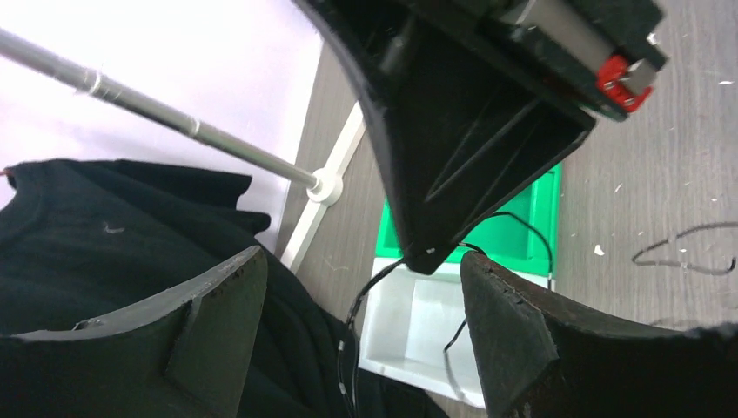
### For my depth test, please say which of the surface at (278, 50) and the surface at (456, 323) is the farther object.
The surface at (278, 50)

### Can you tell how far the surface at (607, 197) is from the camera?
Around 370 mm

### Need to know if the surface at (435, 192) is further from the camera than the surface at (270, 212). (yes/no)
No

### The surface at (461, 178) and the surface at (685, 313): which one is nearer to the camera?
The surface at (461, 178)

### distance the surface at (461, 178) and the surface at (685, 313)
Around 312 mm

